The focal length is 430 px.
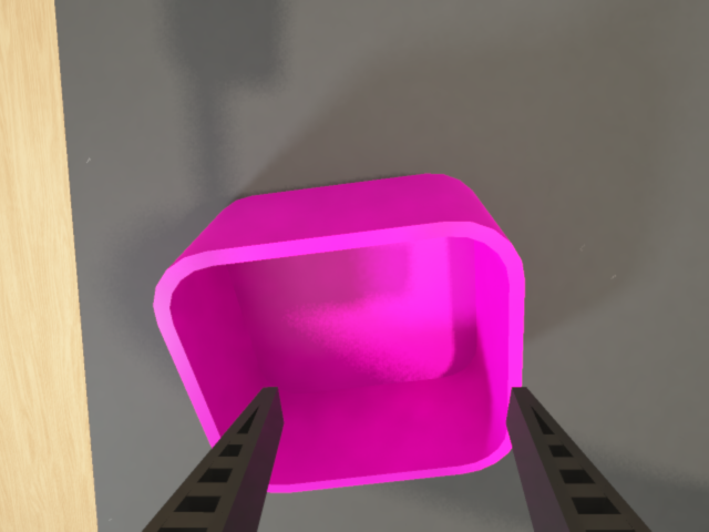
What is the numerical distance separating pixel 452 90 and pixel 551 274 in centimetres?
11.3

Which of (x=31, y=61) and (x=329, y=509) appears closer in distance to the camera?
(x=329, y=509)

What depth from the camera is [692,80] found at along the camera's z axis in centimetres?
18.1

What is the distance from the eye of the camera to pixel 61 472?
1381 mm

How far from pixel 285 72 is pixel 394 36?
0.050 meters

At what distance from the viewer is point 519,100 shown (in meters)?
0.188

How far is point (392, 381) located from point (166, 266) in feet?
0.474

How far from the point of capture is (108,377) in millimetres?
269

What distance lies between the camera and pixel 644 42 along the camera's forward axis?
175mm

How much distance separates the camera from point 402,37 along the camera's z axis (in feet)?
0.589

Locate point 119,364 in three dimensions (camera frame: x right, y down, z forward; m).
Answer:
(-0.139, 0.058, 0.265)

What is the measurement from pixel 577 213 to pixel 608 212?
0.016m

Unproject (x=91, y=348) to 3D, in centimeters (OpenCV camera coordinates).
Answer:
(-15.2, 4.8, 26.0)

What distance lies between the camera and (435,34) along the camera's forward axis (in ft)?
0.586

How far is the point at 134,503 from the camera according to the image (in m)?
0.323

